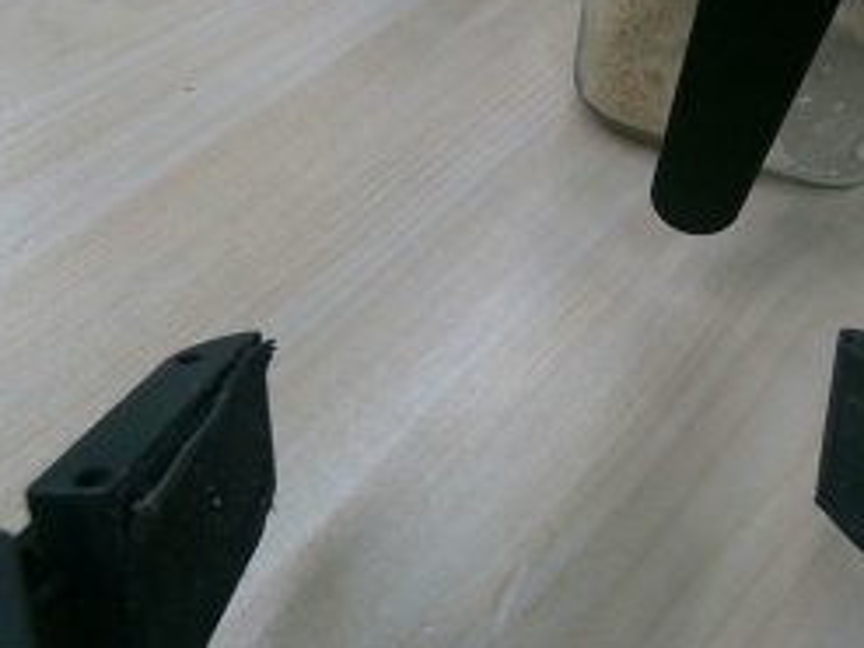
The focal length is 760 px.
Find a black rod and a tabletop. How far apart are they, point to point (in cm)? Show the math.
Black rod: pixel (743, 57), depth ≈ 10.6 cm
Tabletop: pixel (103, 127), depth ≈ 16.8 cm
Difference across the image ≈ 12.2 cm
Depth difference = 16.8 - 10.6 = 6.2 cm
Total distance = sqrt(difference across the image^2 + depth difference^2) = sqrt(12.2^2 + 6.2^2) = 13.7 cm
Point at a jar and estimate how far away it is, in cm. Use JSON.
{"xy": [837, 92], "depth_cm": 14.3}
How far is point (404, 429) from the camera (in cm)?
13.1
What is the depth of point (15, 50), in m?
0.18
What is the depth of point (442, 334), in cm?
14.1
